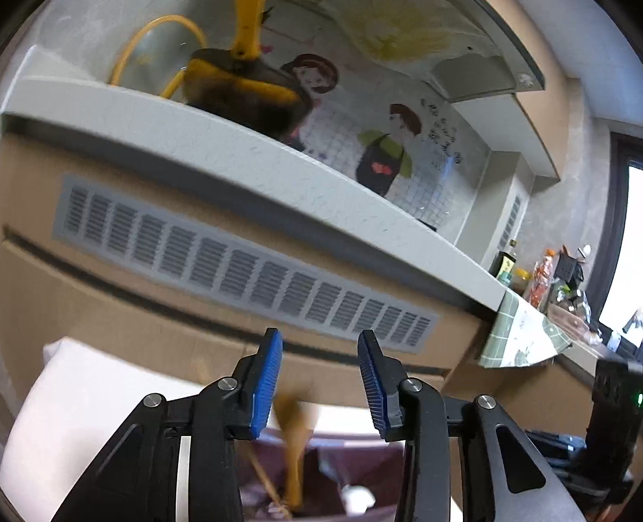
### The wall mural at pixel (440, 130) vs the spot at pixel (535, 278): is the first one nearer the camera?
nope

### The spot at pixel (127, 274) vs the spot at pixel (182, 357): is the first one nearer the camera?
yep

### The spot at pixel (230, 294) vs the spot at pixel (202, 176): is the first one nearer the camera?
nope

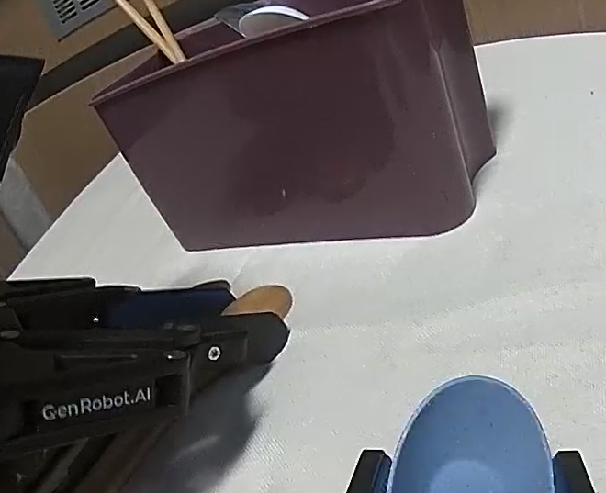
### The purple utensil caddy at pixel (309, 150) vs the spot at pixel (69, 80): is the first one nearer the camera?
yep

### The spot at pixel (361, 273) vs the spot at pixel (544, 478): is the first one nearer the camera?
nope

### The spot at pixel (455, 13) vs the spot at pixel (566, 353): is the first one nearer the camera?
nope

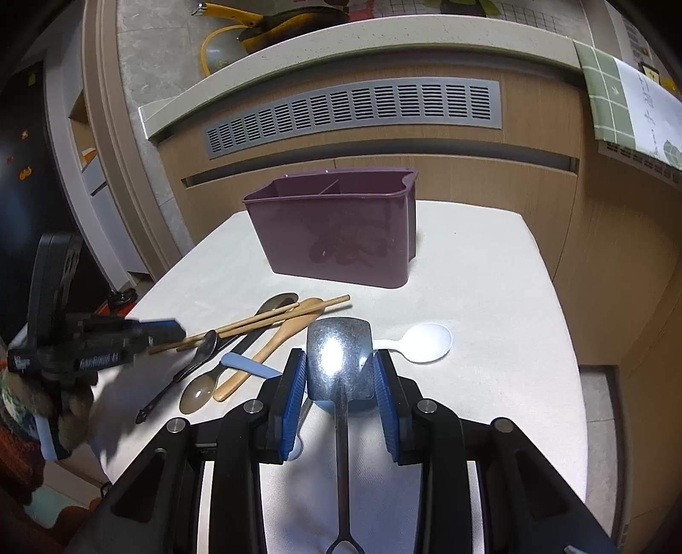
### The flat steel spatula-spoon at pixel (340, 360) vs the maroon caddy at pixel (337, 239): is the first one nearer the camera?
yep

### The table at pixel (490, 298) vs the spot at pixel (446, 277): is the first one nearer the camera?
yep

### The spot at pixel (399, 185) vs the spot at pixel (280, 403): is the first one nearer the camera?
nope

